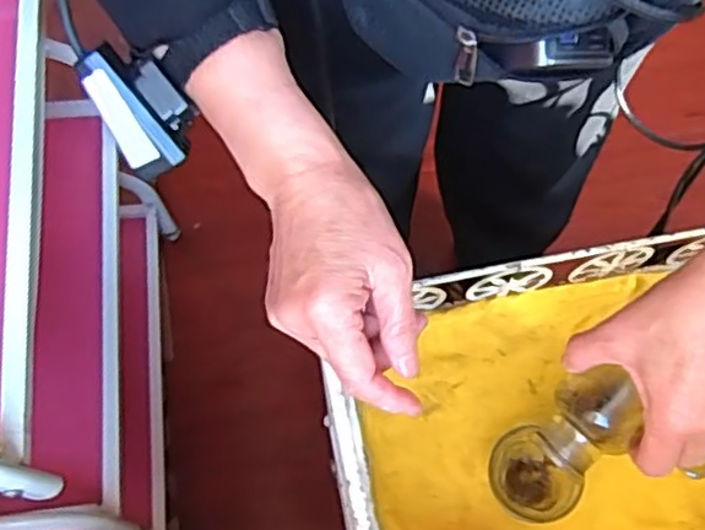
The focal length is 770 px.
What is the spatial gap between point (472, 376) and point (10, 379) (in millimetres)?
305

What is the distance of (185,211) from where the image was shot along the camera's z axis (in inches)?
49.09

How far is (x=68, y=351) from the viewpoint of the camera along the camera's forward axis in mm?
769

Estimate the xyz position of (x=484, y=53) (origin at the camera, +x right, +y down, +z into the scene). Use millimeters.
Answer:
(71, -113, 412)

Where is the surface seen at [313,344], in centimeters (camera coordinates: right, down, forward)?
(-2.0, 4.0, 38.8)

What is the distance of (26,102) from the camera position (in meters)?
0.599

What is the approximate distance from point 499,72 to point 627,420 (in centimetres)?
22.6

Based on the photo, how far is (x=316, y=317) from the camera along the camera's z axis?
0.372 m

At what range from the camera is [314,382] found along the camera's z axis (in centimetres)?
135.9

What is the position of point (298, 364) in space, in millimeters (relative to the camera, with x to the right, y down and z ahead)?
(-94, 176, 1353)

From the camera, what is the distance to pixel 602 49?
1.329 feet

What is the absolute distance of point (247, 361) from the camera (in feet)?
4.237

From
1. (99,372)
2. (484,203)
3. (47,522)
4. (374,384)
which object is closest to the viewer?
(374,384)

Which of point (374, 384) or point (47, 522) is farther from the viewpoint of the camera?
point (47, 522)

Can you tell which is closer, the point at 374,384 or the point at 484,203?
the point at 374,384

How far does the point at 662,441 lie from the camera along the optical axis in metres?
0.406

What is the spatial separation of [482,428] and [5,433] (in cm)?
30.7

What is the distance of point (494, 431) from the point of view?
51.8 cm

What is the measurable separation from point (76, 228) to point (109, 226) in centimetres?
3.7

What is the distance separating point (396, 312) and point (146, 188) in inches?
31.87

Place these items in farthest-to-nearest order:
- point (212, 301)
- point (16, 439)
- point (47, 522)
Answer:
point (212, 301) → point (47, 522) → point (16, 439)

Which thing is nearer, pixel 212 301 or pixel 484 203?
pixel 484 203

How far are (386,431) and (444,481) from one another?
5.0 cm
